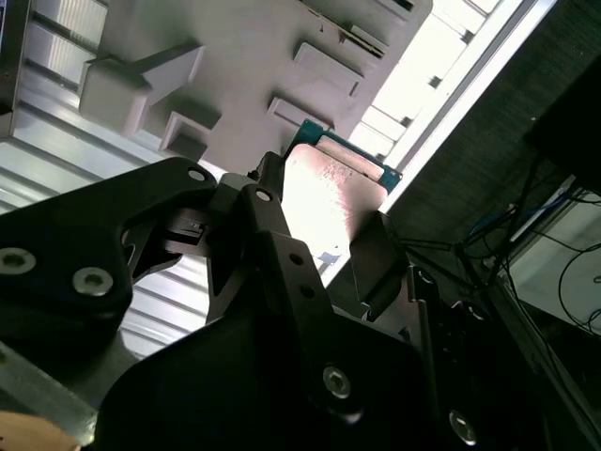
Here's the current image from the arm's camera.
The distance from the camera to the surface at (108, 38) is 29.6 cm.
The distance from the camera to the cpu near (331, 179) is 14.6 cm.
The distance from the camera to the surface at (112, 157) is 35.6 cm.
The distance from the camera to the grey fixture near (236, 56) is 29.9 cm.
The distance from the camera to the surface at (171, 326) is 47.7 cm.
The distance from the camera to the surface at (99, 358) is 6.5 cm.
